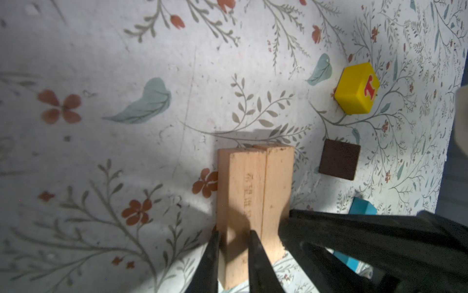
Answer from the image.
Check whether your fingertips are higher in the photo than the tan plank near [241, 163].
No.
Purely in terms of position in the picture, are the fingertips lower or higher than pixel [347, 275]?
In the picture, the fingertips appear higher than pixel [347, 275].
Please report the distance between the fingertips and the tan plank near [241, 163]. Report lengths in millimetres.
43 mm, roughly.
